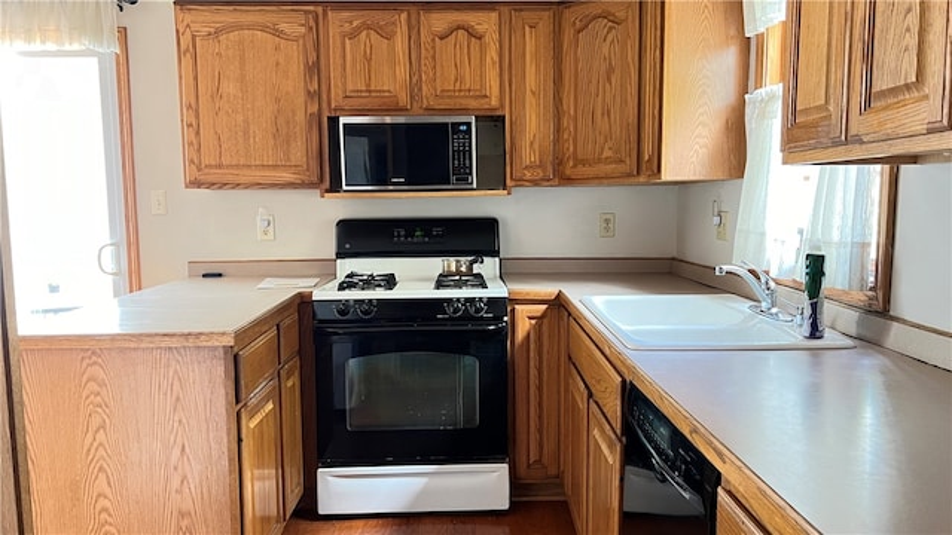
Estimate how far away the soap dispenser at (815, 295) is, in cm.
153.0
